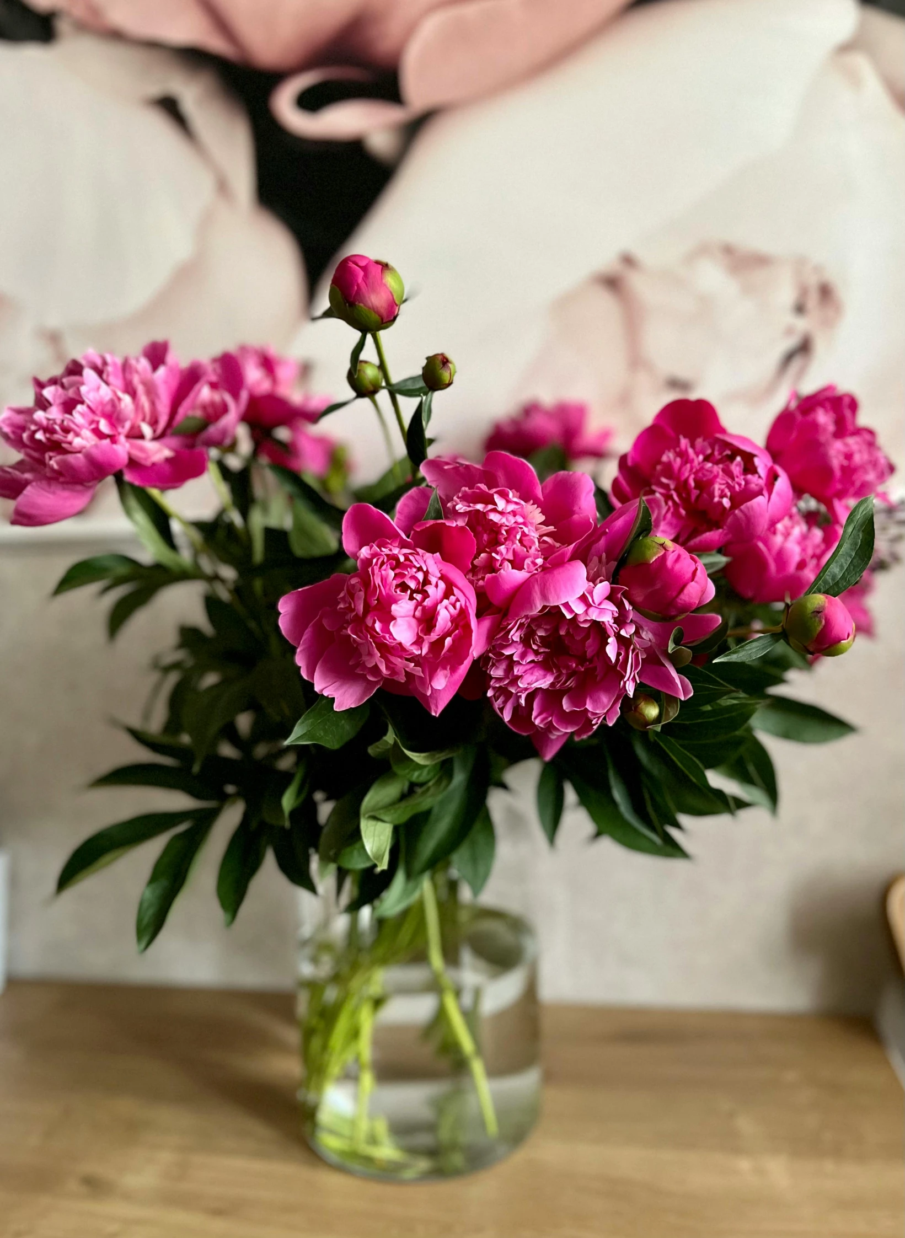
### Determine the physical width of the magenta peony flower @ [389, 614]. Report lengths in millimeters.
Best guess: 95 millimeters.

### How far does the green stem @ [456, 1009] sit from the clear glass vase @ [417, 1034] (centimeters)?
Approximately 2.9 centimeters.

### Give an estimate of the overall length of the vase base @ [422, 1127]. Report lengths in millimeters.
Around 139 millimeters, longest side.

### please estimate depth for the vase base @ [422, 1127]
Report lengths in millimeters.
Depth: 864 millimeters.

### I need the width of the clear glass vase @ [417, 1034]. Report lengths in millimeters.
143 millimeters wide.

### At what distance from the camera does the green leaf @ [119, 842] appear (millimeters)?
That's 790 millimeters.

